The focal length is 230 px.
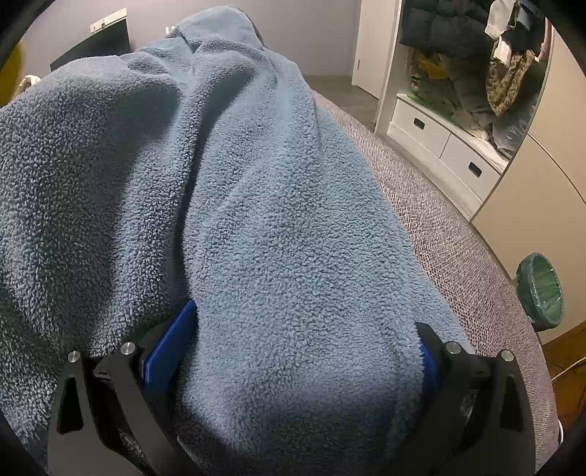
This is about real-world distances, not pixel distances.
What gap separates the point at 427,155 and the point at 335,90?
110.6 cm

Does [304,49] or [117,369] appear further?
[304,49]

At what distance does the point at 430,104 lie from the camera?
0.936m

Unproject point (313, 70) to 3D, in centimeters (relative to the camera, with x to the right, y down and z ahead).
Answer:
(20.7, -164.9, 177.6)

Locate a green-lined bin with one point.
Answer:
[540, 293]

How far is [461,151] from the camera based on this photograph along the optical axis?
845 mm

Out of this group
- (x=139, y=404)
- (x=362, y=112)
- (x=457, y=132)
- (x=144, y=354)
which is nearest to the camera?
(x=139, y=404)

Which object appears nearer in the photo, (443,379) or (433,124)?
(443,379)

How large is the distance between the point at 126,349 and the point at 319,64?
8.025ft

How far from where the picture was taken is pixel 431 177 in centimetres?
109.5

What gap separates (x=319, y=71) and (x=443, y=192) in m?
1.697

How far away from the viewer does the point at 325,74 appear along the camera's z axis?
1.848m

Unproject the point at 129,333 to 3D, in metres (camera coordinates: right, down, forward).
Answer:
(-0.069, 0.039, 0.072)

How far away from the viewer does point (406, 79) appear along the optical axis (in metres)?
0.969

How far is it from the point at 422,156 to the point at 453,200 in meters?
0.315

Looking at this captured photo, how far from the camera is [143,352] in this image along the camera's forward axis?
0.062m

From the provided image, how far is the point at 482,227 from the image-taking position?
842 mm

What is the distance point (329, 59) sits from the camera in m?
1.716
